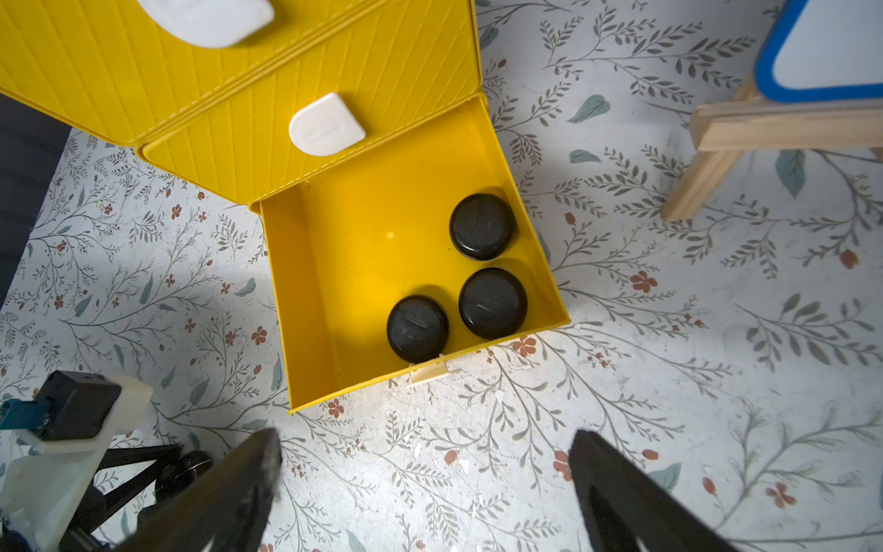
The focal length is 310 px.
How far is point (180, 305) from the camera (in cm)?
34.4
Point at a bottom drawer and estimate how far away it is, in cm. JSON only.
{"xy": [360, 246], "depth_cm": 28.4}
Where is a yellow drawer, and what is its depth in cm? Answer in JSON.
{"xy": [400, 66], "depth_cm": 16.2}
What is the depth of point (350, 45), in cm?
14.5
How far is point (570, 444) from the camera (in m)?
0.21
